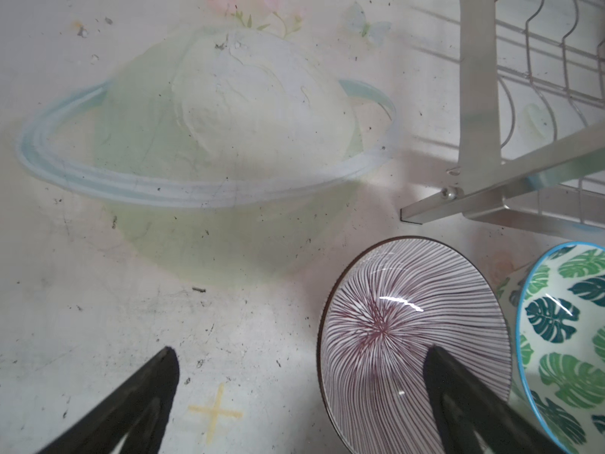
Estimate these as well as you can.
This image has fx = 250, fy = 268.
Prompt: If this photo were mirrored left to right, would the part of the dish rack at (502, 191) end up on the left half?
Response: yes

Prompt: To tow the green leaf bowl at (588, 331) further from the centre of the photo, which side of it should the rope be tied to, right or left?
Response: right

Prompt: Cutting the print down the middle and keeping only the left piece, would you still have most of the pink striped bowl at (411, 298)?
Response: no

